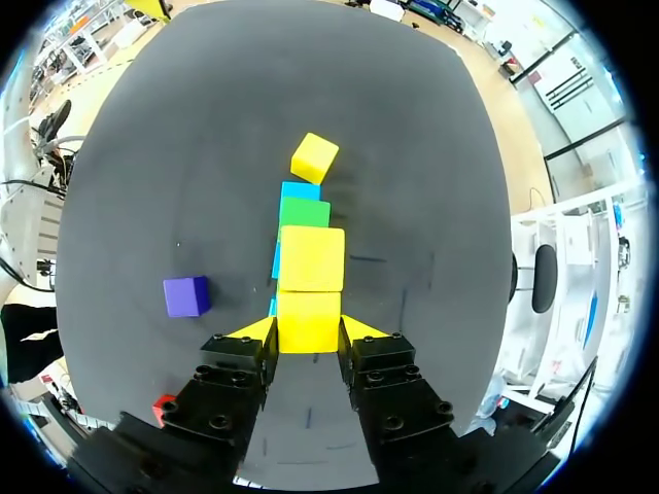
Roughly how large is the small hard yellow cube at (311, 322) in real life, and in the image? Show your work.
Real size ≈ 2.9 cm
Endpoints: (277, 322), (338, 322)
Apparent size = 338 - 277 = 61 px
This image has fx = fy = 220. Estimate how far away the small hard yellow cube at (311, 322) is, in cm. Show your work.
Distance = focal length × real size / apparent size = 220 × 2.9 / 61 = 10.5 cm
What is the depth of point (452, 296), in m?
0.206
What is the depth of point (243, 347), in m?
0.066
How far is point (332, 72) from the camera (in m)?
0.218
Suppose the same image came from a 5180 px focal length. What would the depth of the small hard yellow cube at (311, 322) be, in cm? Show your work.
Distance = focal length × real size / apparent size = 5180 × 2.9 / 61 = 246.3 cm
